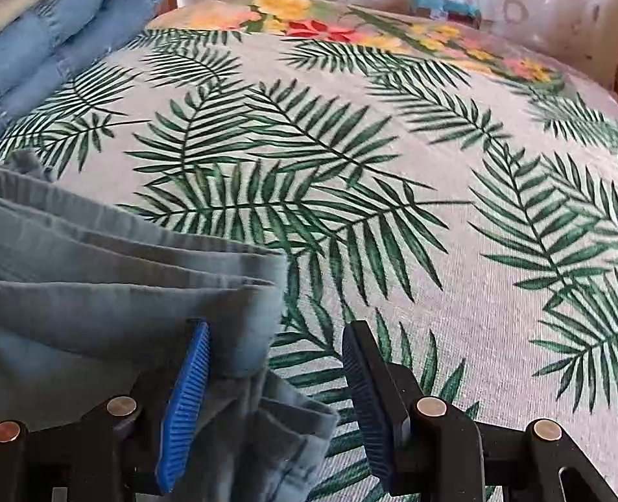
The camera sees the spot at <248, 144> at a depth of twenty-three centimetres.
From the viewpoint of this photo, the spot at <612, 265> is nineteen centimetres away.
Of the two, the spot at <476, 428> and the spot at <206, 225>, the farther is the spot at <206, 225>.
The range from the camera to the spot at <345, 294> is seventeen centimetres.
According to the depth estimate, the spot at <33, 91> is twenty-six centimetres from the camera.
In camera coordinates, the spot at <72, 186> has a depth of twenty-one centimetres.
